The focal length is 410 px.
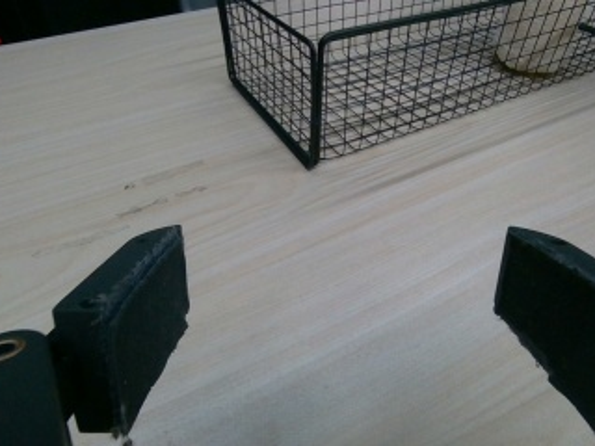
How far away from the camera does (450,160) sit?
0.859ft

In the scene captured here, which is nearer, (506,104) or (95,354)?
(95,354)

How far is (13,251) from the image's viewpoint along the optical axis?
22.3 centimetres

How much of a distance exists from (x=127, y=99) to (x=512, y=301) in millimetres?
336

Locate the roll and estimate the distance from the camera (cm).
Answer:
(538, 36), 30.9 cm

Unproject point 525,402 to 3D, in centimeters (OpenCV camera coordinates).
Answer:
(8.9, 7.0, 15.4)

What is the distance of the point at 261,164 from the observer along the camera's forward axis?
268 millimetres

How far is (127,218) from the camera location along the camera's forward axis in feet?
0.779

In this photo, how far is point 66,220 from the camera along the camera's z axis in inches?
9.41

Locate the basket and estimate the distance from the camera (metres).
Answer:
[378, 84], 0.338 metres

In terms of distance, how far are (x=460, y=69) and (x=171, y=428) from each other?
348mm

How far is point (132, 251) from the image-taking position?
0.277ft

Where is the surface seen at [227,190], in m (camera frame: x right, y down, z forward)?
(-0.043, -0.020, 0.251)

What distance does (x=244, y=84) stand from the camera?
345 mm

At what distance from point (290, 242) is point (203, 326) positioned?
63 mm

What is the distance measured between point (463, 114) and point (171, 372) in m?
0.263

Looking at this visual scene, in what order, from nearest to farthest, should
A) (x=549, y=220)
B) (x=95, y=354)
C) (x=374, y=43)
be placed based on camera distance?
(x=95, y=354) < (x=549, y=220) < (x=374, y=43)

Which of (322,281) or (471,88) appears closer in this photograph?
(322,281)

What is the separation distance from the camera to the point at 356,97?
32.3 cm
